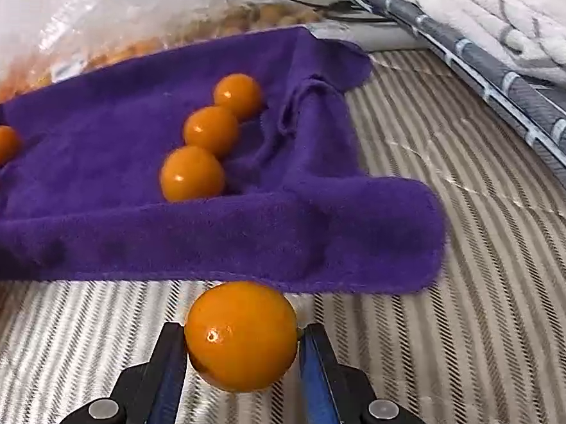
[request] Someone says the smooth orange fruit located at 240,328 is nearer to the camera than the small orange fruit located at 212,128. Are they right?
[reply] yes
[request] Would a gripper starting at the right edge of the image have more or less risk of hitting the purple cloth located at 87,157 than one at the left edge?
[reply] less
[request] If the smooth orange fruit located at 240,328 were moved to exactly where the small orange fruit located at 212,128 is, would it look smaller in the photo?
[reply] yes
